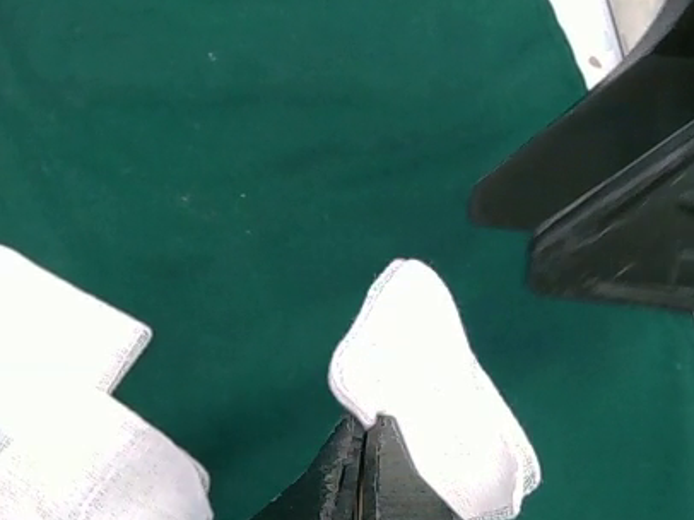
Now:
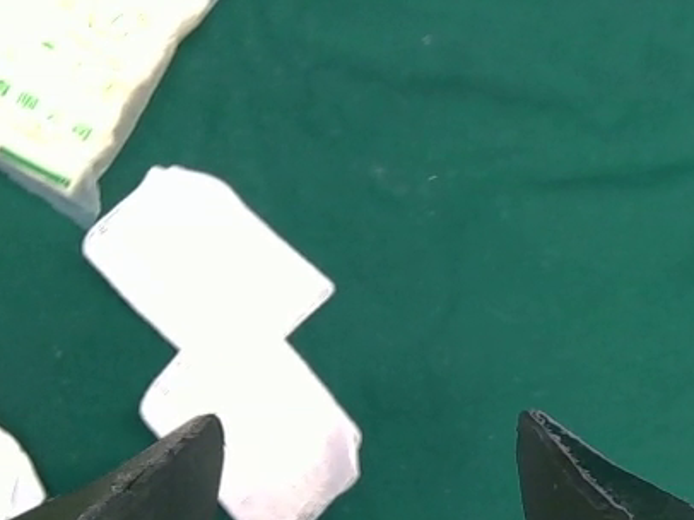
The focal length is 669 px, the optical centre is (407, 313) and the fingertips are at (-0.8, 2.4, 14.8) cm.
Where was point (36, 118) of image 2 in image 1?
out of view
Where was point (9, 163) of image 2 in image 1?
out of view
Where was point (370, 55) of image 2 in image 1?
[151, 82]
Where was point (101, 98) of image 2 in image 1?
out of view
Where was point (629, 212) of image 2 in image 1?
[454, 188]
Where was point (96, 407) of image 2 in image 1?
out of view
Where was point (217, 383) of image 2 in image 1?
[43, 455]
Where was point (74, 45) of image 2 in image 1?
out of view
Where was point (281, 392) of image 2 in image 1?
[115, 448]
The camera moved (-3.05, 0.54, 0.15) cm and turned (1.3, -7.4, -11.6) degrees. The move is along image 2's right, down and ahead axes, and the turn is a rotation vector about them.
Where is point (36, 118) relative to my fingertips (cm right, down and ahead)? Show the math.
In image 1: out of view, so can't triangulate
Estimated depth ≈ 18.6 cm
Right of the camera ≈ -10.5 cm
Down from the camera ≈ -5.5 cm
Offset = (right, down, depth) - fingertips = (-10.5, -5.5, 18.6) - (-0.8, 2.4, 14.8) = (-9.7, -7.9, 3.8) cm
Between the fingers? no
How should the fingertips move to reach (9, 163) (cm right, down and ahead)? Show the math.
In image 1: out of view, so can't triangulate
Estimated depth ≈ 18.8 cm
Right of the camera ≈ -11.4 cm
Down from the camera ≈ -4.3 cm
Offset = (right, down, depth) - fingertips = (-11.4, -4.3, 18.8) - (-0.8, 2.4, 14.8) = (-10.6, -6.7, 4.0) cm
Between the fingers? no
